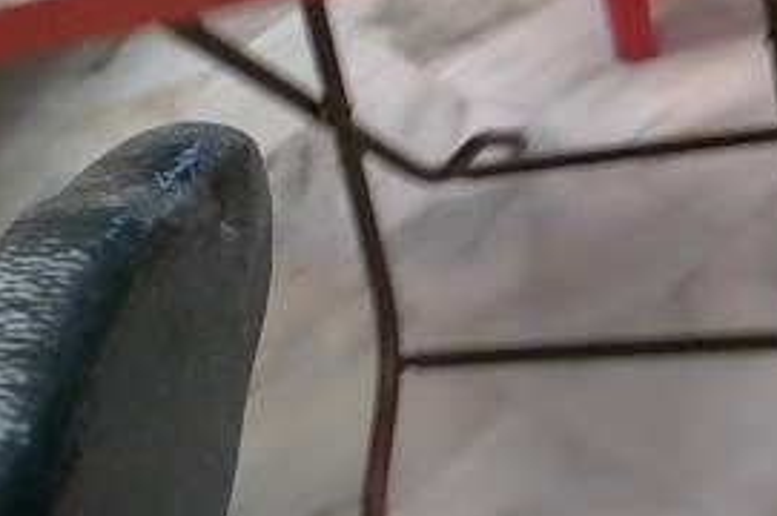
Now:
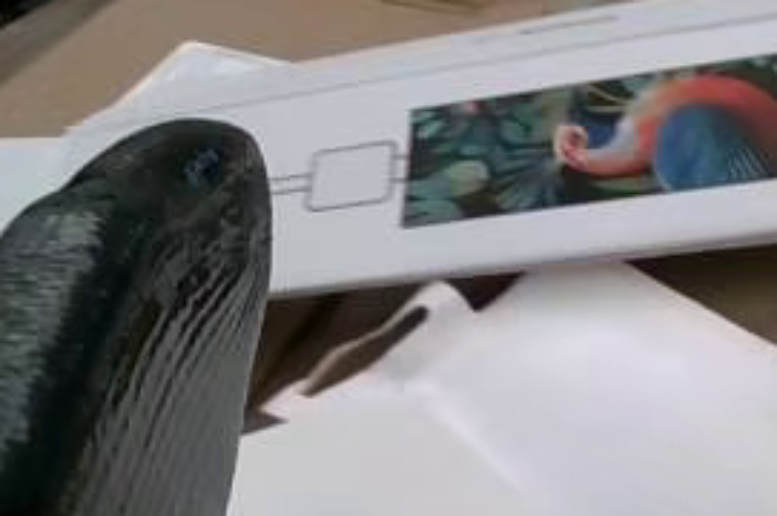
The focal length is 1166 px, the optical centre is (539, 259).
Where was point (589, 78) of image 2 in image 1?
out of view
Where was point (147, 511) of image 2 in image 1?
on the gripper
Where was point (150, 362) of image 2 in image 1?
on the gripper
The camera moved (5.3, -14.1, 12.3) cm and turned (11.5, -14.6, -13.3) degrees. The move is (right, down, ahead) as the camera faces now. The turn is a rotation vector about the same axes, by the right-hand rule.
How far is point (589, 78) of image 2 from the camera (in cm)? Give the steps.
In image 1: out of view, so can't triangulate
Estimated depth ≈ 26.9 cm
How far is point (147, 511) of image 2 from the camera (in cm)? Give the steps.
In image 1: it moves with the camera, so can't triangulate
Estimated depth ≈ 6.9 cm
